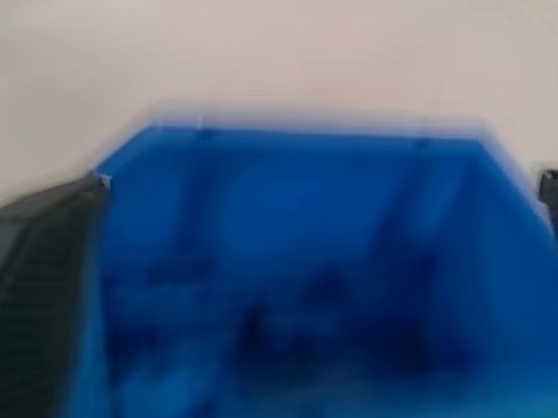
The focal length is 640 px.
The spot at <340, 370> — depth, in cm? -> Estimated at 25.4cm.
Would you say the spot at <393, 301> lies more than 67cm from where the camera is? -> no
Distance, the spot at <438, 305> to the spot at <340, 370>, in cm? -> My estimate is 5.3cm.
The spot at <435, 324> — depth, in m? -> The depth is 0.272m.
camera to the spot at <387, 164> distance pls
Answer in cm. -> Roughly 24.5cm from the viewpoint.
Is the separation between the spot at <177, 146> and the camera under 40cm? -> yes
